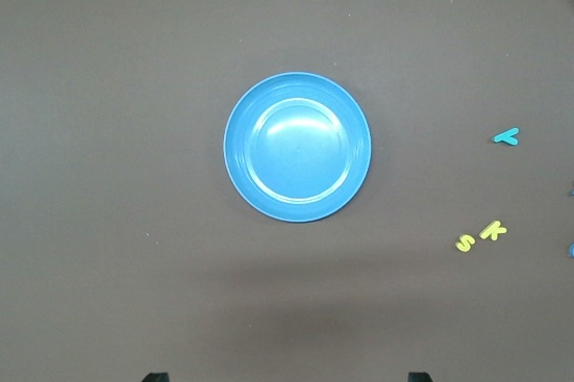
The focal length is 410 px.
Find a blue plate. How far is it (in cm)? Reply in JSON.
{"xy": [297, 135], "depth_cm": 55.6}
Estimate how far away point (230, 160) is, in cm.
54.8
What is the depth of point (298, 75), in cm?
53.0
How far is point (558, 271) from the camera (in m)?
0.582
